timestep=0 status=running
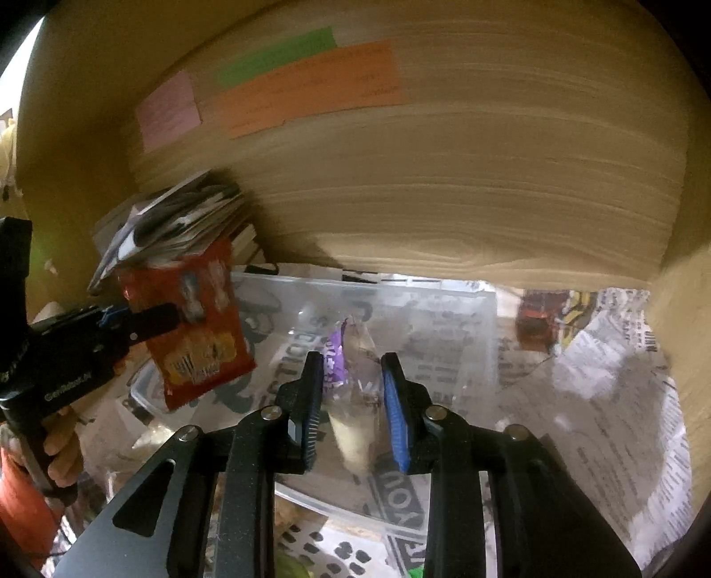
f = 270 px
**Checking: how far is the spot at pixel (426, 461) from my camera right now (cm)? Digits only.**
6.1

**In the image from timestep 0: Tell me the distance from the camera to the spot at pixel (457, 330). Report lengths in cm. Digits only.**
25.8

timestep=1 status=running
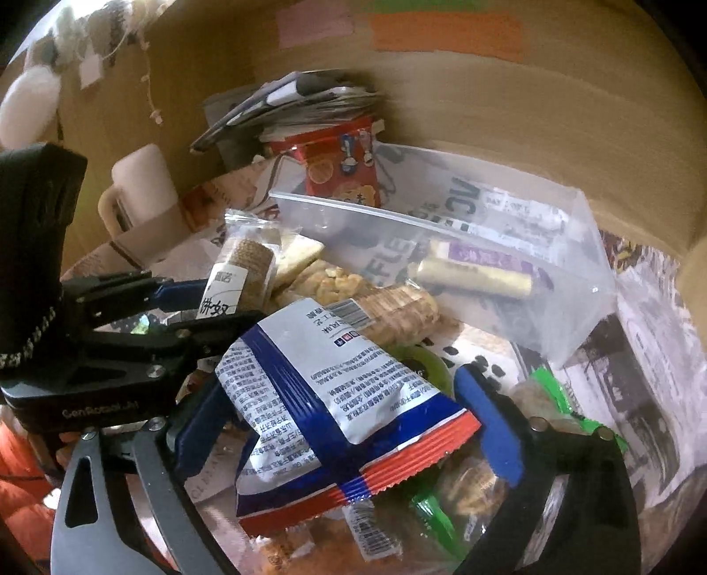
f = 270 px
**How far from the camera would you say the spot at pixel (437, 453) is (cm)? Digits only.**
7.4

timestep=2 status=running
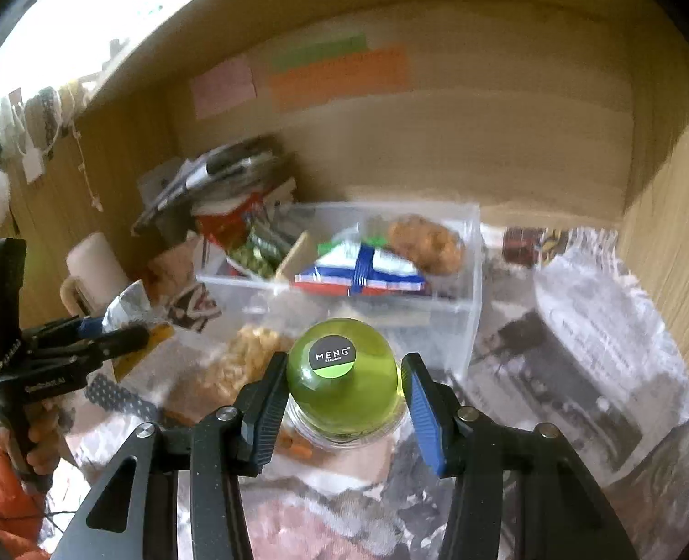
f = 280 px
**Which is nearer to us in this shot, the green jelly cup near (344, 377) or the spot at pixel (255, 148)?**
green jelly cup near (344, 377)

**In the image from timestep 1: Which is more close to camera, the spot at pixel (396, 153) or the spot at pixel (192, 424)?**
spot at pixel (192, 424)

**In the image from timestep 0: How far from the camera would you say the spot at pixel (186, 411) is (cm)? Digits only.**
22.8

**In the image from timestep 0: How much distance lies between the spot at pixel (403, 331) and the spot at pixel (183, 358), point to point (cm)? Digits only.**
20.8

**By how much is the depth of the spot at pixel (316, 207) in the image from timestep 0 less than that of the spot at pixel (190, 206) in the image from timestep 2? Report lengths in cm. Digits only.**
14.3

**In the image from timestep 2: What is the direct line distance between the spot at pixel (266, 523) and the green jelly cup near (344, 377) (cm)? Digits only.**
13.1

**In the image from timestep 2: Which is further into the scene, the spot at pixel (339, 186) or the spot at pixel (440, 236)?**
spot at pixel (339, 186)

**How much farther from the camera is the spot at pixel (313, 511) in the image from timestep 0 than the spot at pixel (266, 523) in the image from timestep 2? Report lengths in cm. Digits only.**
2.7

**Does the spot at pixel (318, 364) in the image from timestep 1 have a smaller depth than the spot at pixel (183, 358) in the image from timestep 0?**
Yes

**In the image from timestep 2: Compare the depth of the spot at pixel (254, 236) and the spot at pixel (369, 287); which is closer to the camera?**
spot at pixel (369, 287)

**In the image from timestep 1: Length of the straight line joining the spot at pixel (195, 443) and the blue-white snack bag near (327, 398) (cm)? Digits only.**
4.6

